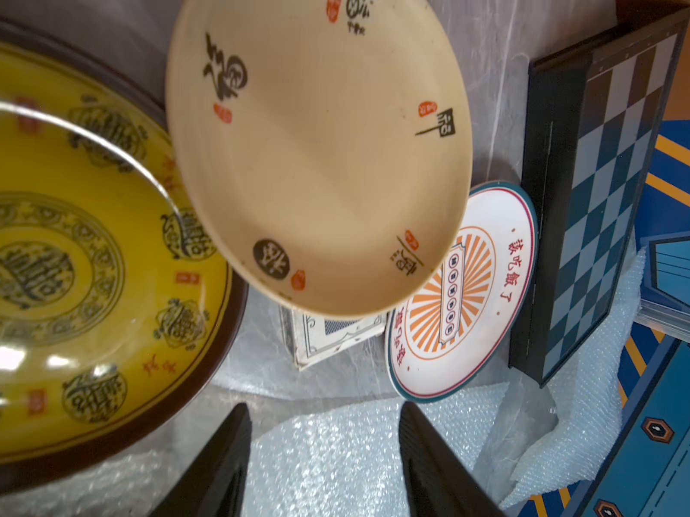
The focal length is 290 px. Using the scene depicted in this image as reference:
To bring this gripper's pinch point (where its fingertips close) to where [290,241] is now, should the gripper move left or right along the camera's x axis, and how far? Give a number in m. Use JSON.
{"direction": "left", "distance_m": 0.018}

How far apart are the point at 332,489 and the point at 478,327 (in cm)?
18.8

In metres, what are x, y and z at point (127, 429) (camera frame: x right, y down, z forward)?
(-0.096, 0.070, 0.122)

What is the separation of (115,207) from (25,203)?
25 millimetres

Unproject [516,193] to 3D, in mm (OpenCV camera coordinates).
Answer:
(130, -46, 229)

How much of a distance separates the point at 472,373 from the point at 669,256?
1.724ft

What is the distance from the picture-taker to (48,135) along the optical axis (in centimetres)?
8.7

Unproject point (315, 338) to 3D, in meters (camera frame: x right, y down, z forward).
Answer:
(-0.017, 0.041, 0.158)

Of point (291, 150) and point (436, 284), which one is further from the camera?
point (436, 284)

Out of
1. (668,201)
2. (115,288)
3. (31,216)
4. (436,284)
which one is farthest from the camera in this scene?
(668,201)

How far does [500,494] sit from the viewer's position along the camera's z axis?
0.55m

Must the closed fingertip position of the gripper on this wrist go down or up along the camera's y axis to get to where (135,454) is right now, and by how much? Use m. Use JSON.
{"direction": "down", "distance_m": 0.044}

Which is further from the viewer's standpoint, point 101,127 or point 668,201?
point 668,201

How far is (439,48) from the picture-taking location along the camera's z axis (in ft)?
0.49

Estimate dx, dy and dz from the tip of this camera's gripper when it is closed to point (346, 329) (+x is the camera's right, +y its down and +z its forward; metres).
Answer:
(0.006, -0.011, 0.073)

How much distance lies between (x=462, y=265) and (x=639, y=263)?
505mm

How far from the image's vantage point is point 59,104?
0.277ft

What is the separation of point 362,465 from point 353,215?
224mm

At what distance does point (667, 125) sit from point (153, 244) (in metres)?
0.51

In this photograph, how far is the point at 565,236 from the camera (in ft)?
0.84

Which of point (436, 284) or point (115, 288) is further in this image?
point (436, 284)

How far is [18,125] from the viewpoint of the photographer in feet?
0.27

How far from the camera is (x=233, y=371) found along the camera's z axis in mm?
157

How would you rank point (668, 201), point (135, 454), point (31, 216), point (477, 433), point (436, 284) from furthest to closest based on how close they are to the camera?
point (668, 201), point (477, 433), point (436, 284), point (135, 454), point (31, 216)

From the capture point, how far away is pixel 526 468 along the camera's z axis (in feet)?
1.80

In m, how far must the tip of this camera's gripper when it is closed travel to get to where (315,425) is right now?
0.13

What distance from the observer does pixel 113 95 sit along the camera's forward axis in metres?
0.09
